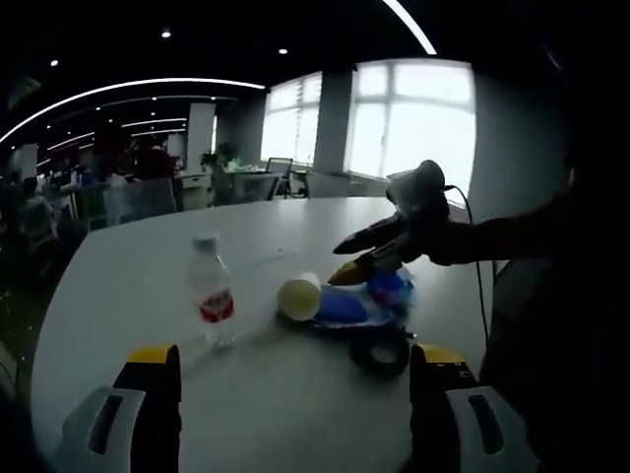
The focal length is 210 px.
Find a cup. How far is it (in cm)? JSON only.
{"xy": [297, 300], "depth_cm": 33.0}
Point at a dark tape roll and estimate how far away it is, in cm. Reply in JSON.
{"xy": [382, 352], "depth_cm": 29.1}
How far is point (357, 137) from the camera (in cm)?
244.7
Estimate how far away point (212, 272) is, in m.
0.23
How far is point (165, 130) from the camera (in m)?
3.92
